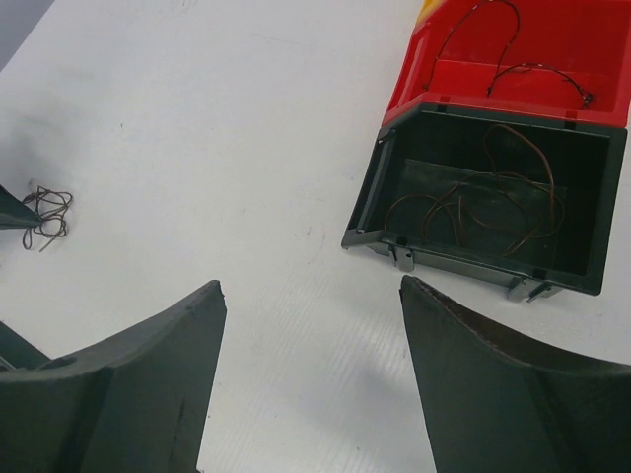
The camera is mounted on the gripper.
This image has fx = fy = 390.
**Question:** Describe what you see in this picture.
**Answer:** A gripper's dark fingers hover over a white surface with a dark bin and a red bin that hold thin cords, and another bundle of cord lies off to the left.

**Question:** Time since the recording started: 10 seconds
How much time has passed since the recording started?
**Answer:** 10 seconds

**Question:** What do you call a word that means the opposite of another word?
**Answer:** A word with the opposite meaning is called an antonym.

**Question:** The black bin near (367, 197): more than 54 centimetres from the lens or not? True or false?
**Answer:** False.

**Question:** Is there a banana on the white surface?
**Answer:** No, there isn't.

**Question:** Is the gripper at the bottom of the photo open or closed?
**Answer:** It's open.

